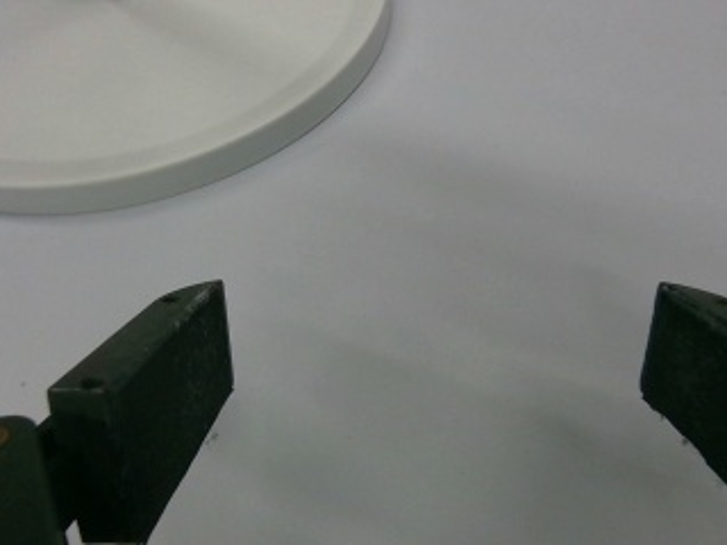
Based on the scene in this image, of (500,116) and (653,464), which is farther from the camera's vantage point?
(500,116)

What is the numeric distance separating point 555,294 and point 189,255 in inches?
3.86

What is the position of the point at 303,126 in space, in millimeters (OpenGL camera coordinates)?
(-19, 46, -156)

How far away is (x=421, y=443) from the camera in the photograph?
0.109 m

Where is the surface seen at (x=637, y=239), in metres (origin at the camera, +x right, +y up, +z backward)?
(0.077, 0.009, -0.133)

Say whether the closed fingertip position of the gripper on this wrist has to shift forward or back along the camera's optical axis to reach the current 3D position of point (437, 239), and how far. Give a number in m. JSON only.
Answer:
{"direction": "forward", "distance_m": 0.024}

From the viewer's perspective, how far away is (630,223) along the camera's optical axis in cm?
13.6

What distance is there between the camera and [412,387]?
0.379 ft

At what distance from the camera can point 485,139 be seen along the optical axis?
15.4 centimetres

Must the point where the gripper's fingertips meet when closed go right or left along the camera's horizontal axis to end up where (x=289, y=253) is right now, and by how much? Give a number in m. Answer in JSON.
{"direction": "left", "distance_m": 0.035}

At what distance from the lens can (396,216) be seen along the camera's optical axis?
14.0 centimetres

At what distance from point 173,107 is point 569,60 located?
0.136 m

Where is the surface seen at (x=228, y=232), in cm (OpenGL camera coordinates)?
(-3.7, 1.1, -14.0)

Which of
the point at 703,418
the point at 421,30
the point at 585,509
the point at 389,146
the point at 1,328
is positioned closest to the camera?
the point at 703,418

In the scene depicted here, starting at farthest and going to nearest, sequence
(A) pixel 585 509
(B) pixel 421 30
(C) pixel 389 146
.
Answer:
1. (B) pixel 421 30
2. (C) pixel 389 146
3. (A) pixel 585 509

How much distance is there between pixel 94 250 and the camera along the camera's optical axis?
5.47 inches

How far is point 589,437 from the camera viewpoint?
108mm

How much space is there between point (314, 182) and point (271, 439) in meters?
0.074

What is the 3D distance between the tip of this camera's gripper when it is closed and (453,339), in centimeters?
1.5

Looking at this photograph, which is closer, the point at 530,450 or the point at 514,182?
the point at 530,450

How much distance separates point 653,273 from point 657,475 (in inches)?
2.06

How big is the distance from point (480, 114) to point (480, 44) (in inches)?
1.46

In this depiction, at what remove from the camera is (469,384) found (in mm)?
115

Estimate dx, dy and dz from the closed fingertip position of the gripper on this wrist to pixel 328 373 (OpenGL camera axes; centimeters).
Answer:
(-2.4, -1.8, -0.7)

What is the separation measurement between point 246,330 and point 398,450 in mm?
47

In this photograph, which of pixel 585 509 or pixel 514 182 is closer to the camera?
pixel 585 509

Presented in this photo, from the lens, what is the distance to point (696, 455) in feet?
0.343
